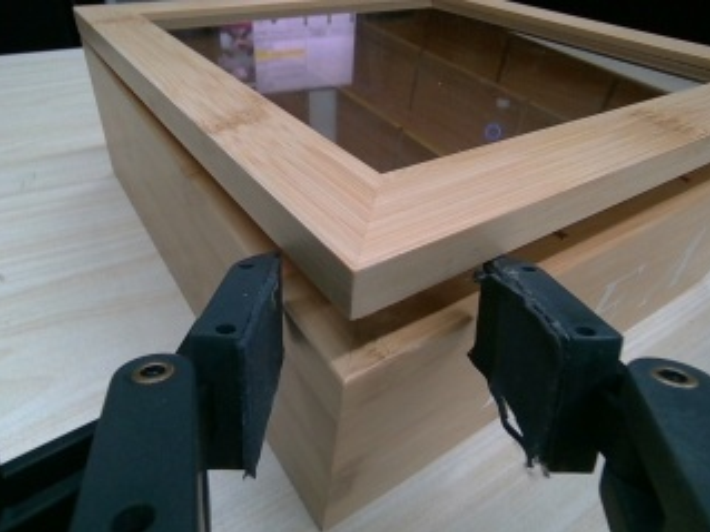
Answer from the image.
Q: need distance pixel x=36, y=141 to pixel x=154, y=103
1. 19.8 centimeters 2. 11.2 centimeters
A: 1
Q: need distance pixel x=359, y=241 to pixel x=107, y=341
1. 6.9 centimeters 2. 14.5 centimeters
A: 2
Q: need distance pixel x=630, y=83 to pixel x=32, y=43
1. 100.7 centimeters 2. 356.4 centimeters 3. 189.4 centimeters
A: 3
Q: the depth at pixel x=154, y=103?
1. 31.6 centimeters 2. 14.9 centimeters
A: 2
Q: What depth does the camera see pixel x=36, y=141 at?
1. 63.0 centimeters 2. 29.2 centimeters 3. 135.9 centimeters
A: 2
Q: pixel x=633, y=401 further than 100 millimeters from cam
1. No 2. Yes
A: 1
